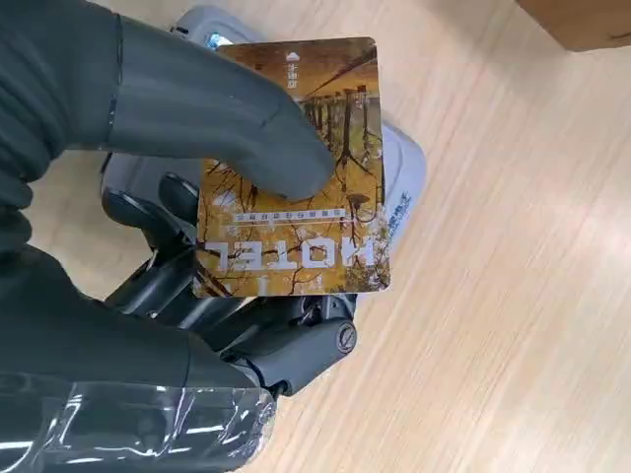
- camera-to-spot at (x=457, y=85) distance: 231mm.
- distance between the spot at (x=627, y=296) and the spot at (x=595, y=395): 88mm.
- more distant of the spot at (x=463, y=265) / the spot at (x=595, y=395): The spot at (x=595, y=395).
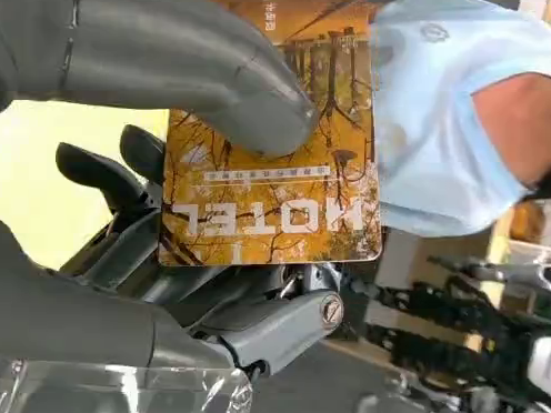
- camera-to-spot at (x=468, y=41) distance: 699mm.
- distance between the spot at (x=429, y=59) and the spot at (x=484, y=209): 243mm.
- more distant of the spot at (x=452, y=77) / the spot at (x=528, y=364): The spot at (x=528, y=364).
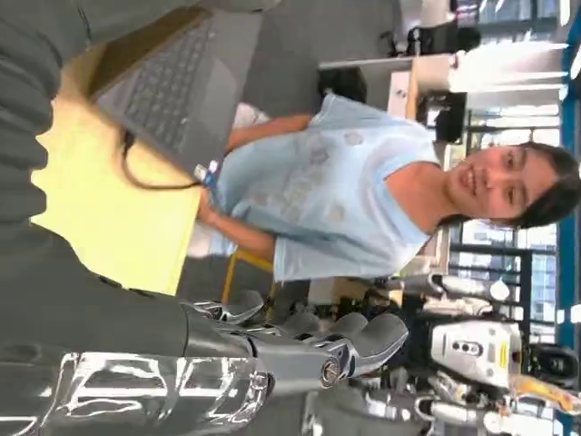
- camera-to-spot at (x=90, y=250) distance: 457mm.
- distance between the spot at (x=88, y=150) and the spot at (x=308, y=238): 527mm.
- more distant of the spot at (x=81, y=102) / the spot at (x=308, y=238): The spot at (x=308, y=238).
